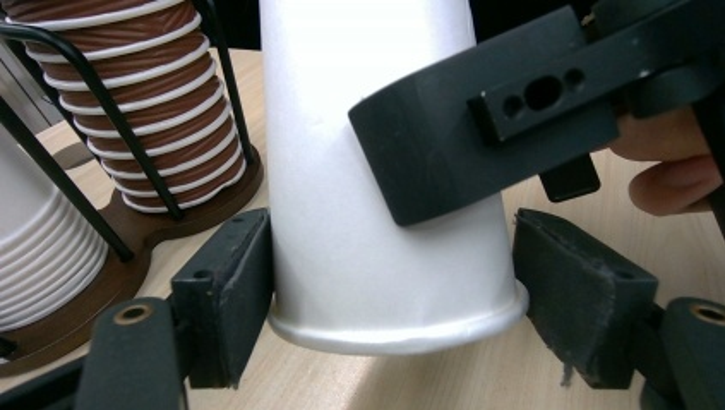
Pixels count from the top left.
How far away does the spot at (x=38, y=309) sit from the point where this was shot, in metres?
around 0.186 metres

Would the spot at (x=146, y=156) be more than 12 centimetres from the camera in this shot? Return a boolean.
true

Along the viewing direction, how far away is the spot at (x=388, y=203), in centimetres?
around 7.1 centimetres

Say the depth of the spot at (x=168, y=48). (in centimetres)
around 18.9 centimetres

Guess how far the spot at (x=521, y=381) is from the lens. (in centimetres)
around 15.8 centimetres

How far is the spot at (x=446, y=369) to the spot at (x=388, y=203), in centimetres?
around 12.3 centimetres

